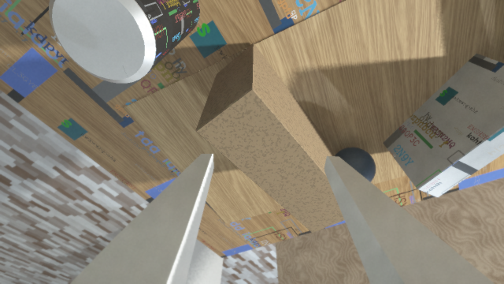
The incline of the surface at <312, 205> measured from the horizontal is 0°.
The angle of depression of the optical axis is 53°.
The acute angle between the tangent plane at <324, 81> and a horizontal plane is 0°.
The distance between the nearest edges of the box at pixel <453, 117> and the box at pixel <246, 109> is 0.075 metres.
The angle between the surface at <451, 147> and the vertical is 0°.
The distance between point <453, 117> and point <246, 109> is 0.238 metres.
